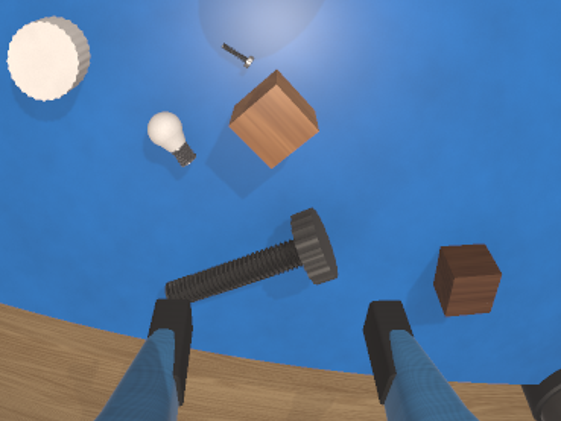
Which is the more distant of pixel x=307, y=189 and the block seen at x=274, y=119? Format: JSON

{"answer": "pixel x=307, y=189"}

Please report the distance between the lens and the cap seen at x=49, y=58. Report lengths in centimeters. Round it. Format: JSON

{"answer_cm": 23}

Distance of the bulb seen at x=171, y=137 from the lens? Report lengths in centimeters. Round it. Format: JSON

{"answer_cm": 26}

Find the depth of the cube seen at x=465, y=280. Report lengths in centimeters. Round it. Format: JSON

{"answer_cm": 29}

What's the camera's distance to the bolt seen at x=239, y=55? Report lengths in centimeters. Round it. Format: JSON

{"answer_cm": 25}

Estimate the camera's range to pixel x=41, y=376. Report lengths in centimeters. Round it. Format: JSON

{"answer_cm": 146}

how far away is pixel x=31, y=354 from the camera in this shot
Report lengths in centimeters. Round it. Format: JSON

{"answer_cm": 139}

